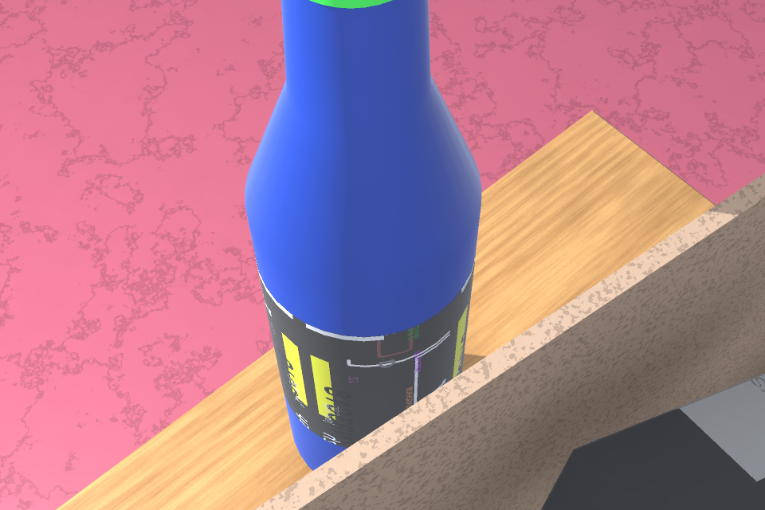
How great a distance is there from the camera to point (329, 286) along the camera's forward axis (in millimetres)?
249

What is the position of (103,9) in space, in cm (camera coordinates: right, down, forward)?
(-48.7, -43.0, 183.0)

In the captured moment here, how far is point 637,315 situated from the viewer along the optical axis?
22.8 cm

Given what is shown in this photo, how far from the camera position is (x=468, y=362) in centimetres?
39.2

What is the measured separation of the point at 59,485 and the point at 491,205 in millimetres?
1084

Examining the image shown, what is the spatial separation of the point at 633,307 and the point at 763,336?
0.416ft

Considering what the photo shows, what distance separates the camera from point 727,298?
266 millimetres

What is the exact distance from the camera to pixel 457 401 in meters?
0.198

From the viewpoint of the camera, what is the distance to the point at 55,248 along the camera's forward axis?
1558mm

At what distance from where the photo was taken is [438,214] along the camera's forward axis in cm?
24.4

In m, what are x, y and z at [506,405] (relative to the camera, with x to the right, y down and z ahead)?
(0.026, 0.031, 0.217)

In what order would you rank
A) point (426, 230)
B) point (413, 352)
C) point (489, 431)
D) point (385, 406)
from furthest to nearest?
1. point (385, 406)
2. point (413, 352)
3. point (426, 230)
4. point (489, 431)

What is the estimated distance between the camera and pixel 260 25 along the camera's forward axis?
1804 mm

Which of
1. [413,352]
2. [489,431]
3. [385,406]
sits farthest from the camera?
[385,406]

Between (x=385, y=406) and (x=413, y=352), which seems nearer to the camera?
(x=413, y=352)

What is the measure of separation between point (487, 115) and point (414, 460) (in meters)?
1.515

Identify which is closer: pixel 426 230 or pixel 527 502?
pixel 426 230

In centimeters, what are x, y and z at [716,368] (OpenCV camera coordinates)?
(10.3, 3.5, 32.2)

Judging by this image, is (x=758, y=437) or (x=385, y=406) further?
(x=385, y=406)

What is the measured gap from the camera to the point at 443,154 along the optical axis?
9.40 inches

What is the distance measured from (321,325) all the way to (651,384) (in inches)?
3.61

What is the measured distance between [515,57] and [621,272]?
1.589 metres

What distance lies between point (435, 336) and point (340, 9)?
0.112 m
